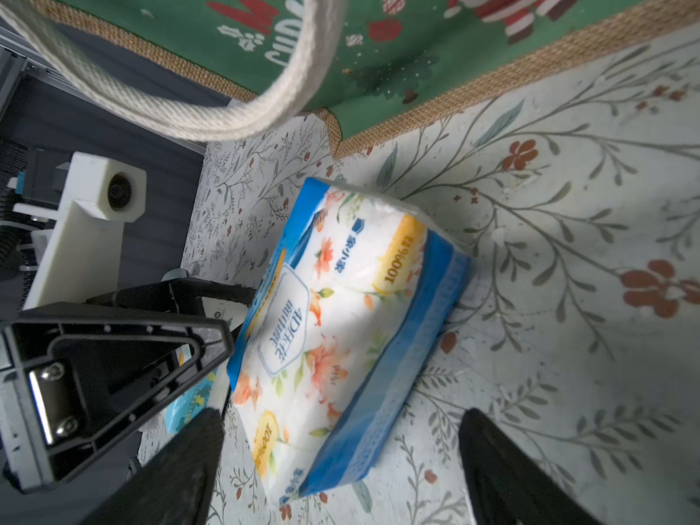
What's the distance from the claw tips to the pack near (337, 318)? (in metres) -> Estimated at 0.037 m.
